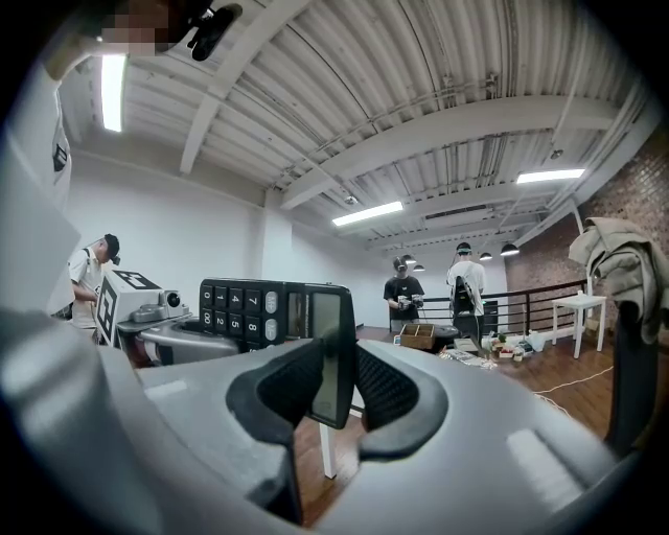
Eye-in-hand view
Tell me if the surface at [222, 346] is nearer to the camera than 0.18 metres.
yes
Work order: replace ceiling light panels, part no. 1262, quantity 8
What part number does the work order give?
1262
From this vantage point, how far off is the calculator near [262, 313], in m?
About 0.12 metres from the camera.
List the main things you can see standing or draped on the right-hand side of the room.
White stool, draped beige cloth, railing, brick wall
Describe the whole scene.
A fisheye view from a gripper shows its dark jaws holding a black device with number keys and a small screen. Behind it is a white-walled room with a ribbed ceiling, bright light panels and a wooden floor. Several people are busy around the room, and assorted items are piled near a dark railing.
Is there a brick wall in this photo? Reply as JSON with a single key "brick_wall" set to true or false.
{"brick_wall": true}
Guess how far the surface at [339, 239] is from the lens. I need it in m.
Maybe 4.35 metres.
